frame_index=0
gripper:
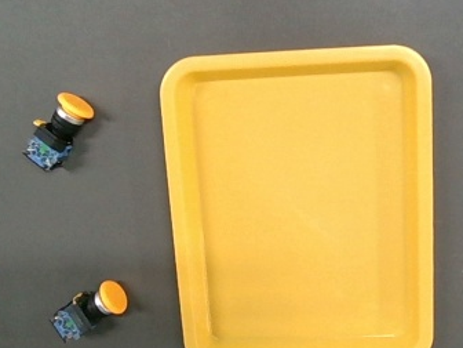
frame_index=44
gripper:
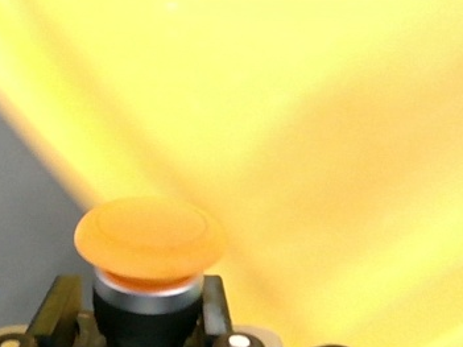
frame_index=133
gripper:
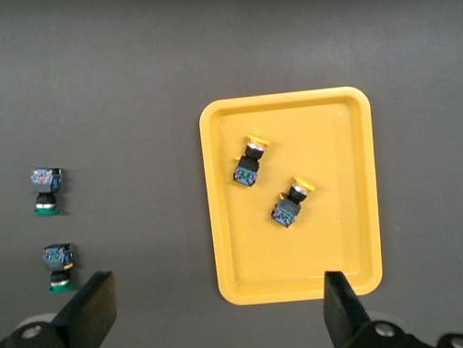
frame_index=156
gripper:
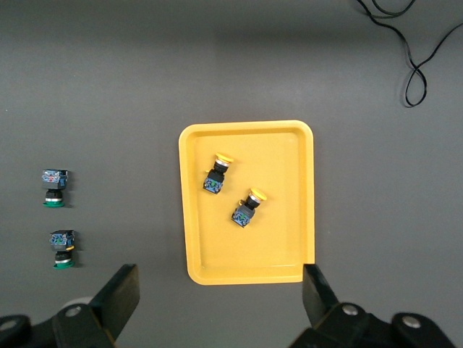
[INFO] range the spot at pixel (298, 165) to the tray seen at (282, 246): 180 millimetres
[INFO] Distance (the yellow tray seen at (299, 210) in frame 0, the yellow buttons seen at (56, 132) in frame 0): 266 millimetres
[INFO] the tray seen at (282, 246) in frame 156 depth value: 604 millimetres
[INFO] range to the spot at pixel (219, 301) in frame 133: 629 millimetres
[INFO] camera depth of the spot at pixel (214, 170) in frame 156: 564 millimetres
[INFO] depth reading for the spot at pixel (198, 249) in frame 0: 577 millimetres
